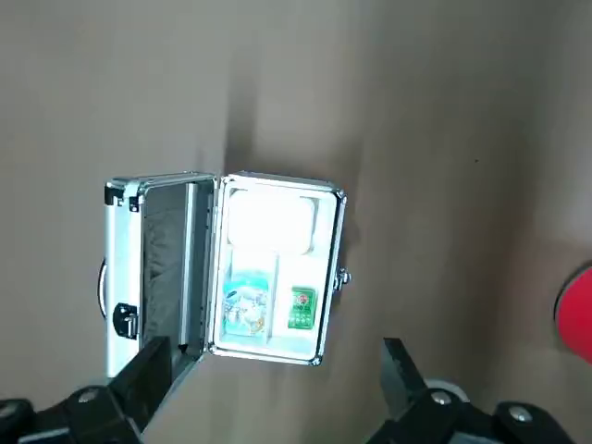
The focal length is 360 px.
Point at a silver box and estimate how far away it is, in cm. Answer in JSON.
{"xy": [223, 265], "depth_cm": 48.5}
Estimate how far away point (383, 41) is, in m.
0.53
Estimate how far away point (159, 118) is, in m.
0.55
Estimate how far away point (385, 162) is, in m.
0.56
